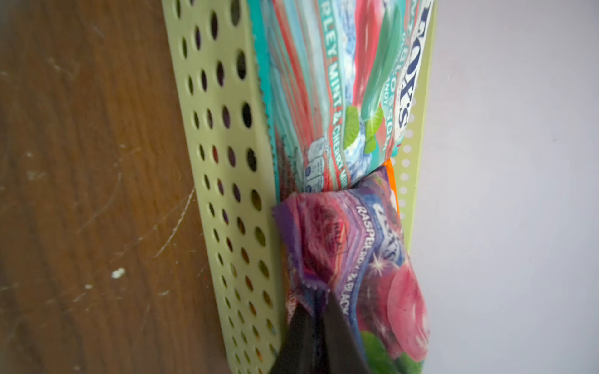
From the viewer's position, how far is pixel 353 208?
86mm

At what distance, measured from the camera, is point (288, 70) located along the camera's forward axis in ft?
0.237

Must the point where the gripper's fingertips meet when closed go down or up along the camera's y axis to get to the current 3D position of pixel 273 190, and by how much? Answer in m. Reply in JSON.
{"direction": "up", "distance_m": 0.050}

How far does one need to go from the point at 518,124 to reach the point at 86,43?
0.401m

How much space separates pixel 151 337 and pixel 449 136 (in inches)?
15.15

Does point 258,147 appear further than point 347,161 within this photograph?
No

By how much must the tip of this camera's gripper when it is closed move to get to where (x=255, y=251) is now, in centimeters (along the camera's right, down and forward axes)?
(-2.4, -2.3, 0.3)

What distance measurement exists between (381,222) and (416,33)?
10.3cm

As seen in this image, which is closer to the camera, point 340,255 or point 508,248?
point 340,255

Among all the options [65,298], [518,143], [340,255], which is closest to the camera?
[340,255]

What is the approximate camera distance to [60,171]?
94mm

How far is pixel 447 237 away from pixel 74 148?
0.414 meters

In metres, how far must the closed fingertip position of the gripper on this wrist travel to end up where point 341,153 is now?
0.068

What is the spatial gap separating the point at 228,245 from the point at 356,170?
0.272 ft

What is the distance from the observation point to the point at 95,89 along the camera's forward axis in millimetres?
100

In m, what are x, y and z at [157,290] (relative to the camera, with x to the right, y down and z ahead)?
(-0.093, 0.060, 0.131)

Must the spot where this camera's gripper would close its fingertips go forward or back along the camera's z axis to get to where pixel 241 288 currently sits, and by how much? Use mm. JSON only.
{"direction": "forward", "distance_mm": 25}

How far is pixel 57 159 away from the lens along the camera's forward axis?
0.093 metres

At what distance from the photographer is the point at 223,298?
0.489 ft

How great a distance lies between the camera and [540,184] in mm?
259

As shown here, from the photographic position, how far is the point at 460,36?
0.909 ft

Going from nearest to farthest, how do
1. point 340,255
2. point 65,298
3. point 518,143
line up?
point 340,255 < point 65,298 < point 518,143

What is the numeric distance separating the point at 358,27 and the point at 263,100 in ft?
0.150

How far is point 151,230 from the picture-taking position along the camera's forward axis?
124mm

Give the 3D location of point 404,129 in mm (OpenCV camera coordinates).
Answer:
(71, -39, 151)

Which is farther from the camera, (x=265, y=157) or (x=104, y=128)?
(x=104, y=128)

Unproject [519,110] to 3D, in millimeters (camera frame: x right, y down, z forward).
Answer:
(263, -89, 258)
